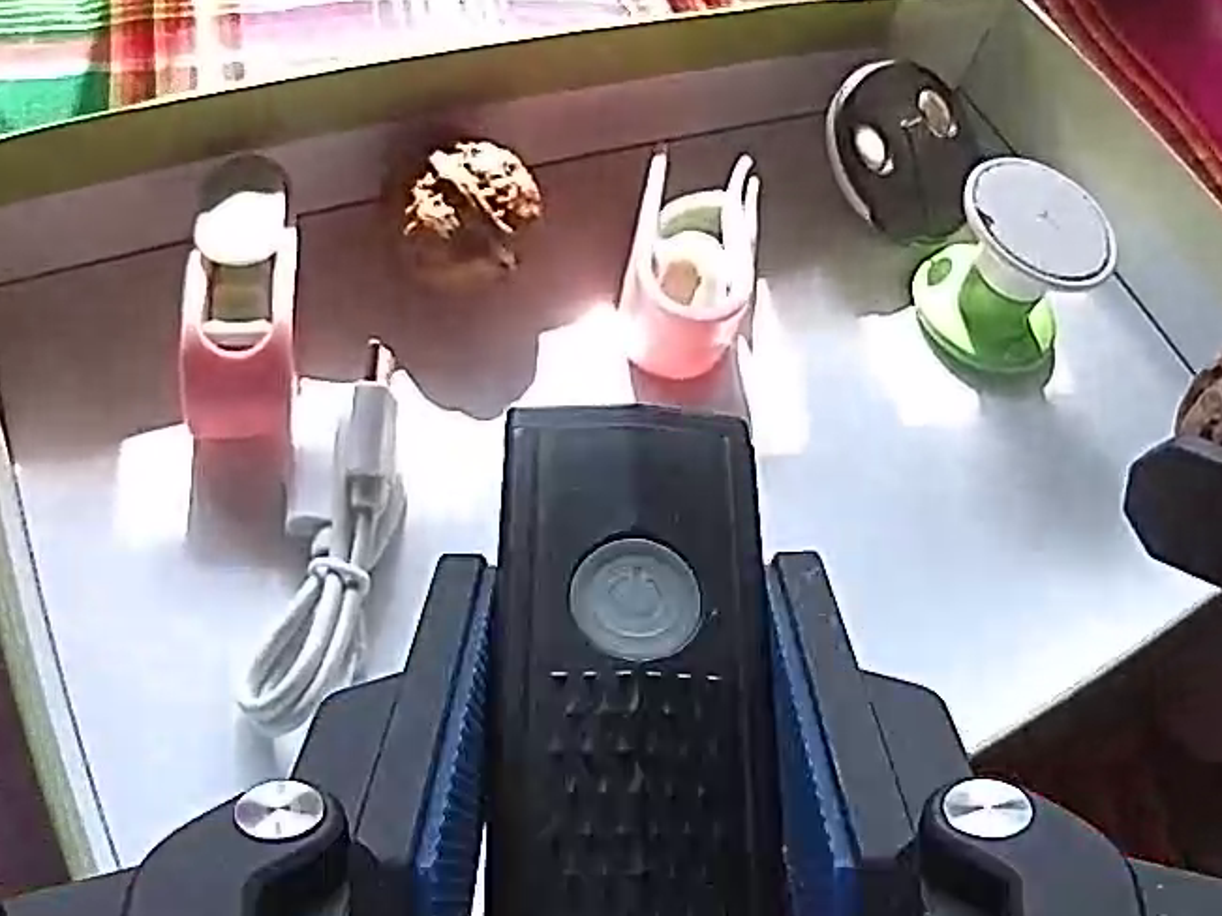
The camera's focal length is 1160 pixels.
Prompt: How wide is the round power button, for grasping purposes? (in centimeters)
Response: I'd put it at 1.3 cm.

Prompt: how far the pink clip-like holder located at column 244, row 336 from the walnut located at column 470, row 213
(in centimeters)
Response: Roughly 4.5 cm in a straight line.

Prompt: How far away from the viewer does the pink clip-like holder sit? (in centimeters)
Response: Close to 17.7 cm.

